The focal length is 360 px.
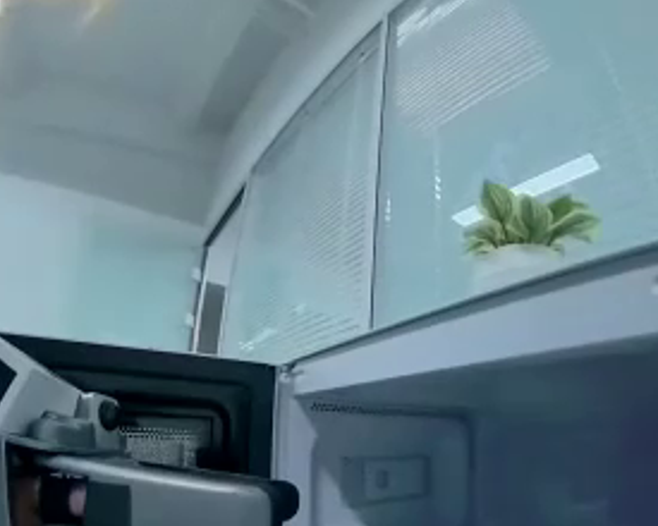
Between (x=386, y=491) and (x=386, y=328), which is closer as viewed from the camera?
(x=386, y=328)

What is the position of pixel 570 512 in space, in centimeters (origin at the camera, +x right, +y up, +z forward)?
(24.5, -24.3, 25.4)

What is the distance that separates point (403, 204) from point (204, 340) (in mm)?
1991

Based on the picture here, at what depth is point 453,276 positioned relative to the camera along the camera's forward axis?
0.59m

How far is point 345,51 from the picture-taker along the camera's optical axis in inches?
55.48

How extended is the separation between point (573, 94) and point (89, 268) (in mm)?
2626

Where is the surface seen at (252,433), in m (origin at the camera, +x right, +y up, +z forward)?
(-0.069, -0.138, 0.281)

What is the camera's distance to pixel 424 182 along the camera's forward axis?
741 mm

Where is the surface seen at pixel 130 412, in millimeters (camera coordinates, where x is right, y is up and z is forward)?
(-161, -107, 259)

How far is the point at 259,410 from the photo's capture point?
0.29m

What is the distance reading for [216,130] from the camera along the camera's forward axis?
3.17 m

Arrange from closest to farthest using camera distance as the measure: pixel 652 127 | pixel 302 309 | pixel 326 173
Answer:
pixel 652 127 < pixel 302 309 < pixel 326 173

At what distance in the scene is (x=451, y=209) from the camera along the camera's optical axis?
64.8cm

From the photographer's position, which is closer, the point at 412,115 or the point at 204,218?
the point at 412,115

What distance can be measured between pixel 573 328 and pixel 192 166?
3.19 m

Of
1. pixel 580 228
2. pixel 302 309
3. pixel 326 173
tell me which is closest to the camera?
pixel 580 228

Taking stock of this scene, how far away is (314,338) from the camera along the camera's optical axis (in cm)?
90.0

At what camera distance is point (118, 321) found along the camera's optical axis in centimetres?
222.3

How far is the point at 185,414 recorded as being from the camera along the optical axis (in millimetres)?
274

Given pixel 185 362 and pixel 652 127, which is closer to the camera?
pixel 185 362

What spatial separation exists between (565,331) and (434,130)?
2.448ft

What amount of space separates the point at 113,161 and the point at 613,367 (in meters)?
3.18

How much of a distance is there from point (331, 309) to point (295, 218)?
0.50 m
